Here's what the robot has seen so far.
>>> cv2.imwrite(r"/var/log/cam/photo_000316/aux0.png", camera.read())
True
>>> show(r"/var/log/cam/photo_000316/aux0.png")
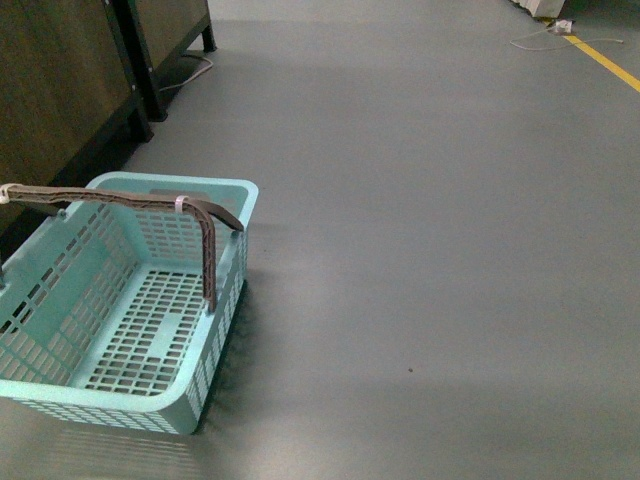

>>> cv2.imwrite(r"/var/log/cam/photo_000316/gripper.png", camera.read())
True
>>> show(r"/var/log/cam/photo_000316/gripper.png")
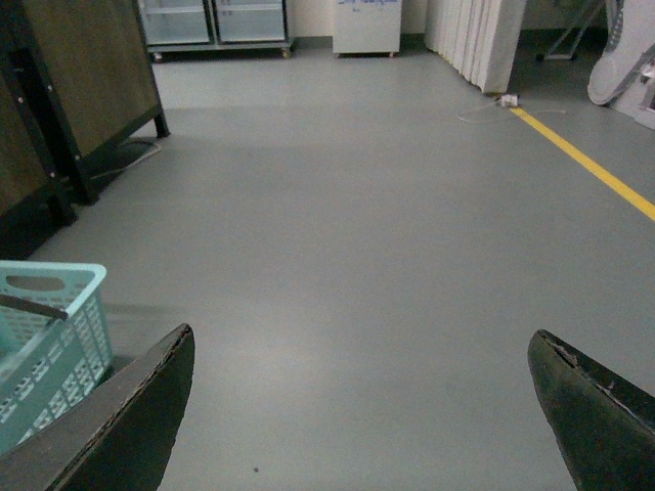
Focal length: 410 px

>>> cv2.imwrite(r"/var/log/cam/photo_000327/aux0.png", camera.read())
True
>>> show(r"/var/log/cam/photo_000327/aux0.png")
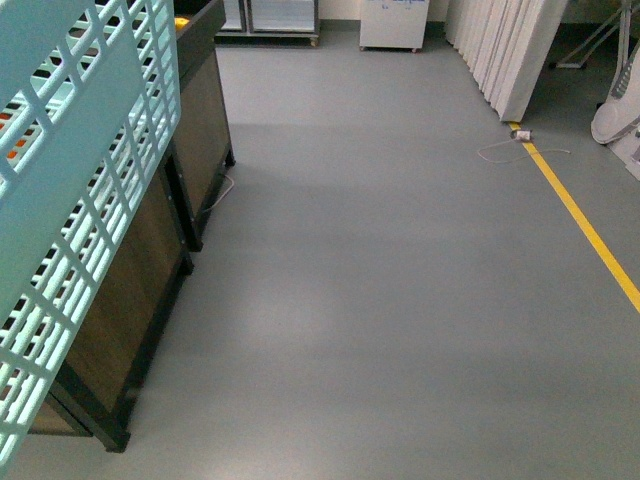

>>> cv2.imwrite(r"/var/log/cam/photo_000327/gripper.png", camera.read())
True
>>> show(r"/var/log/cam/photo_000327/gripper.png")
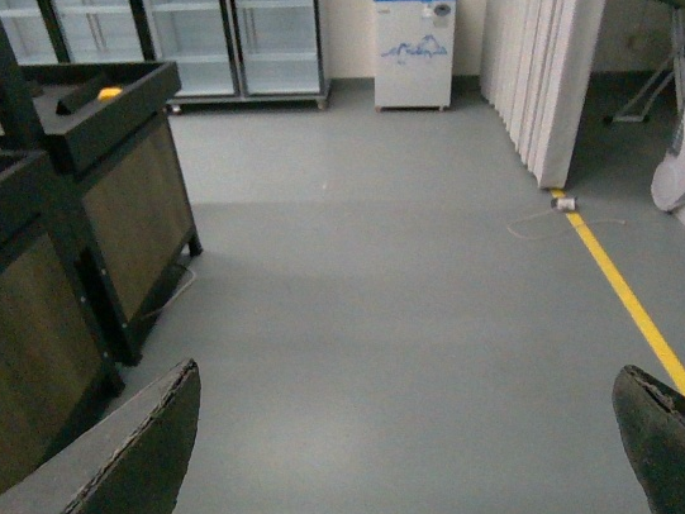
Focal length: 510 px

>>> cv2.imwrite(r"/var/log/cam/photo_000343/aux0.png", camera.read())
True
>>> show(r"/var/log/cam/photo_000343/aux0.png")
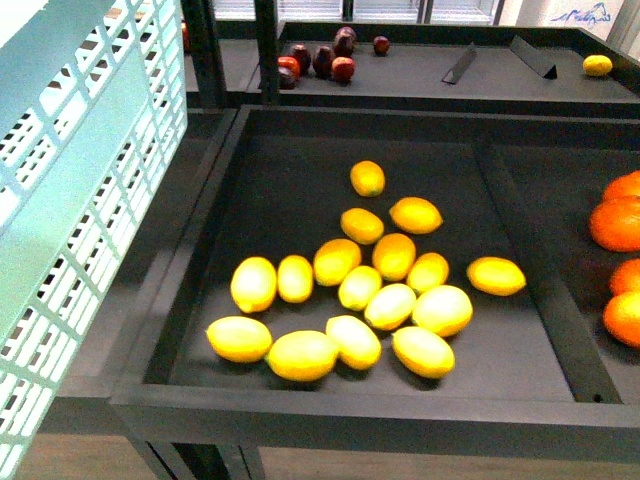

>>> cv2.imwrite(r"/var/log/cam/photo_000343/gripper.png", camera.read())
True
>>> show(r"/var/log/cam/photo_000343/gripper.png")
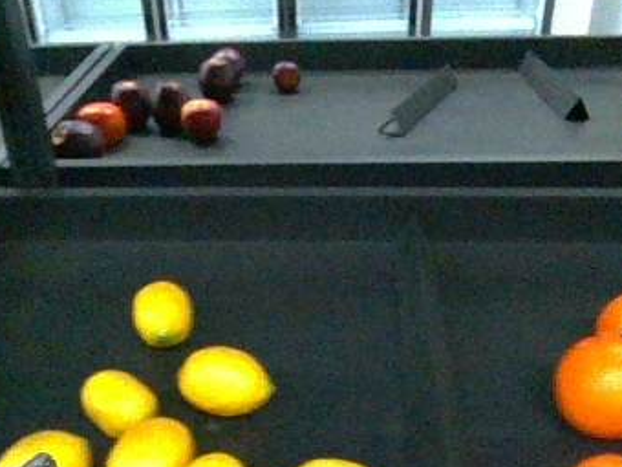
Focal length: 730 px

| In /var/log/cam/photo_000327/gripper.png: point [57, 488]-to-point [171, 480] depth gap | 0.021 metres |
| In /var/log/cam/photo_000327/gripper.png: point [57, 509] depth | 0.063 metres |
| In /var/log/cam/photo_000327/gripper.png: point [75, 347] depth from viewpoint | 1.180 metres |
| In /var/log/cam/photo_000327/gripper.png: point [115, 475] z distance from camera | 0.071 metres |
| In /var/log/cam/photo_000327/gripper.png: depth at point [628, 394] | 0.092 metres |
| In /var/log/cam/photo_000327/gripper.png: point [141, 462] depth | 0.077 metres |
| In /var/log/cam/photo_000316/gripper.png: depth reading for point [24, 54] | 1.030 metres |
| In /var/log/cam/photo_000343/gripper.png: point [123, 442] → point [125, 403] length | 0.050 metres |
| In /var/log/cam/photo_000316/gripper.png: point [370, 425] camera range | 0.651 metres |
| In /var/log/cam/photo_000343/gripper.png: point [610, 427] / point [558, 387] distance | 0.056 metres |
